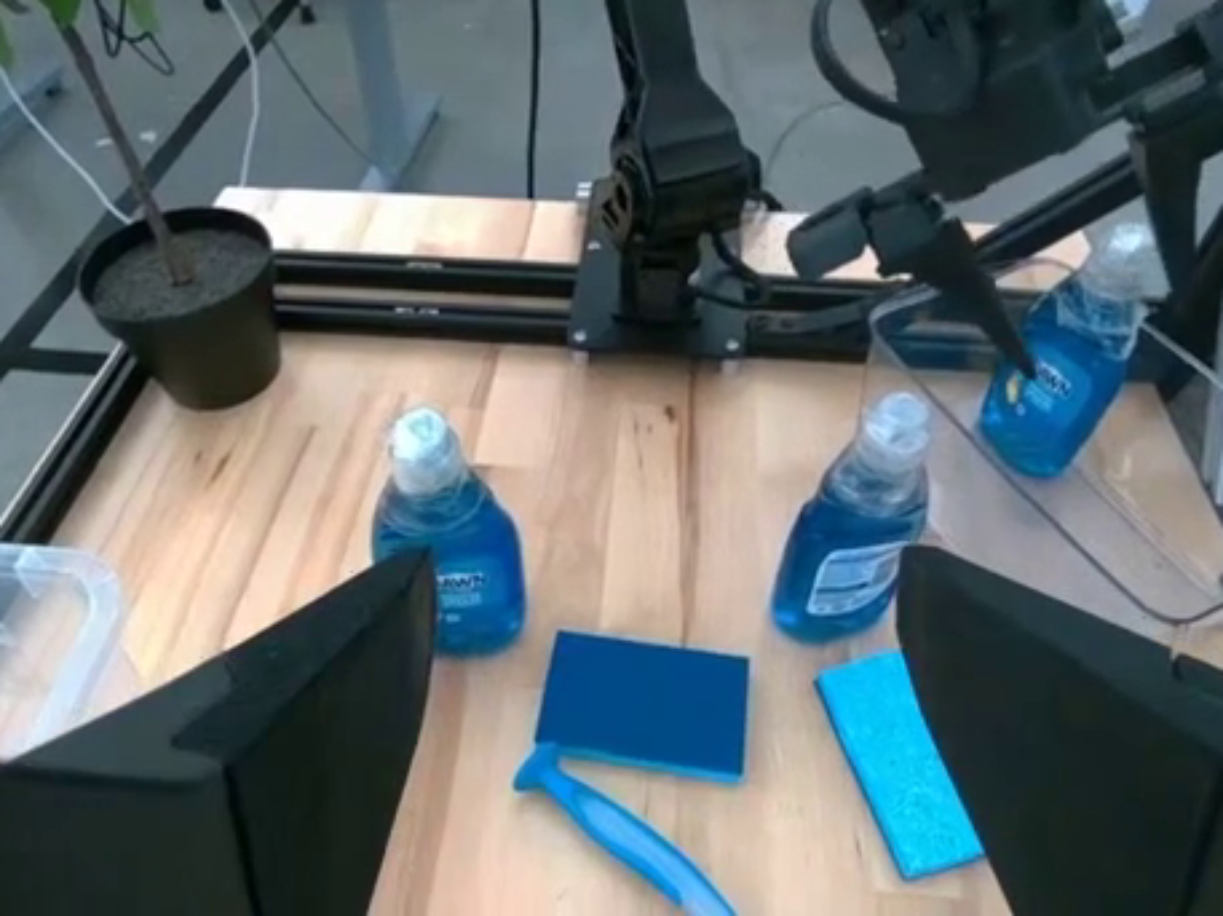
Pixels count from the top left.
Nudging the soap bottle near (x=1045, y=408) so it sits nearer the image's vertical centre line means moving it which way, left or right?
Left
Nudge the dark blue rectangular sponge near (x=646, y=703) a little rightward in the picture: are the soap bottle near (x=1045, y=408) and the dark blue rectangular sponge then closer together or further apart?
Closer together
